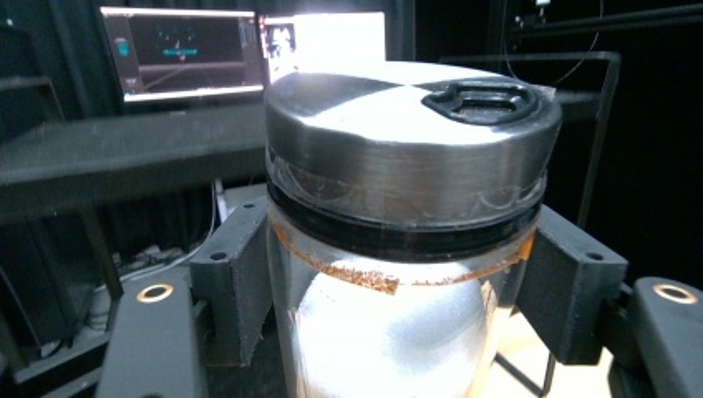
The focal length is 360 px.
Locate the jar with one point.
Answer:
(390, 274)

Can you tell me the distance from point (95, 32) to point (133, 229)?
1.005m

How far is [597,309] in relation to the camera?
7.2 cm

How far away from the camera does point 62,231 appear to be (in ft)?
4.726

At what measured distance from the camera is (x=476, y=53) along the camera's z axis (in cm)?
137.4

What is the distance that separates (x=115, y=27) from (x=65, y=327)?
125.3 cm

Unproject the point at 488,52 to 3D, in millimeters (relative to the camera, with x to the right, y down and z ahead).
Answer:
(517, -557, 1355)

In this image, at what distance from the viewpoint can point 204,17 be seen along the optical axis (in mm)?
1716

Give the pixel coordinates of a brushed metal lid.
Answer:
[407,131]

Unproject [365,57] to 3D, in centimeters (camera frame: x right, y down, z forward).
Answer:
(7.7, -77.8, 196.4)

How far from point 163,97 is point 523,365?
182.4cm

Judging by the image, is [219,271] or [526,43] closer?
[219,271]

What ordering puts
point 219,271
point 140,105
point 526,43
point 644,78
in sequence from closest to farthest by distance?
point 219,271, point 644,78, point 526,43, point 140,105

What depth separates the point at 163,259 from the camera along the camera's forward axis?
200.9cm

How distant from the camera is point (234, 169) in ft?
0.574

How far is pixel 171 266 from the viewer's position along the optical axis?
6.350ft

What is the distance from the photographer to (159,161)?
0.161 metres

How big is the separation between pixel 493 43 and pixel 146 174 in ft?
4.718
